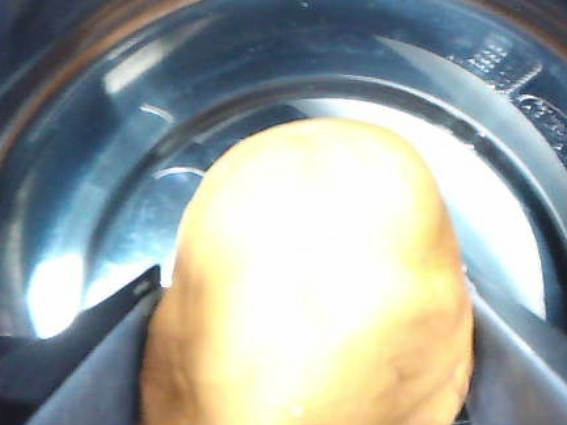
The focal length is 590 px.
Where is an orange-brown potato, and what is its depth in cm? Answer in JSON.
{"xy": [314, 311], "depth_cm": 8.8}
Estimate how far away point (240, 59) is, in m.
0.157
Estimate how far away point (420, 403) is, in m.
0.094
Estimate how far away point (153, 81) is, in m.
0.157
